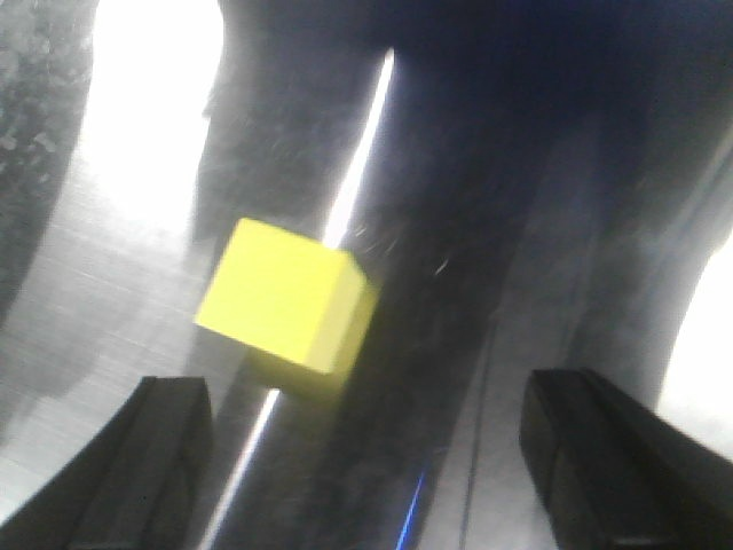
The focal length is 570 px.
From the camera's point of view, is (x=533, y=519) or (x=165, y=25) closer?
(x=533, y=519)

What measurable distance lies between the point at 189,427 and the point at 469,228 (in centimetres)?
23.4

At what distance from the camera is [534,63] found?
1.111 feet

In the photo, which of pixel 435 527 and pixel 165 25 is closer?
pixel 435 527

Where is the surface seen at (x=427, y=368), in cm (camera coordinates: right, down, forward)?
(3.2, 5.7, 28.6)

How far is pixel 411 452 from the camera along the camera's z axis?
0.275 m

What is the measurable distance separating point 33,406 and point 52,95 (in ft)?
0.632

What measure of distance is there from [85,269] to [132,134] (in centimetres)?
8.8

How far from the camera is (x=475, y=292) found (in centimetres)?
29.6

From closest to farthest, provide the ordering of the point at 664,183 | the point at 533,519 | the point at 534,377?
the point at 534,377, the point at 533,519, the point at 664,183

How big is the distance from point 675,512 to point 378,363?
221mm

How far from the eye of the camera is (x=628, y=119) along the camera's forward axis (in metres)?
0.320

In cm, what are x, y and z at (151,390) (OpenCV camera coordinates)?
(-3.8, 2.4, 10.2)

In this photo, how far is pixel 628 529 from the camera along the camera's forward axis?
7.2 cm

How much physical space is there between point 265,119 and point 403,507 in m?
0.230

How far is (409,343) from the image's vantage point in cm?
29.2

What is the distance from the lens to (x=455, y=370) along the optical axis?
0.285 meters

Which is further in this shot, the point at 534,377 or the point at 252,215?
the point at 252,215

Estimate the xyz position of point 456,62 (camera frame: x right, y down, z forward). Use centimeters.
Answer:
(5.6, -11.7, 34.4)

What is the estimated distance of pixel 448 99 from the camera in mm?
337

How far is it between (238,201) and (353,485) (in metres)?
0.167

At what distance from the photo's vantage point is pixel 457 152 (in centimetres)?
32.5

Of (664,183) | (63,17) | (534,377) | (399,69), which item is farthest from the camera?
(63,17)
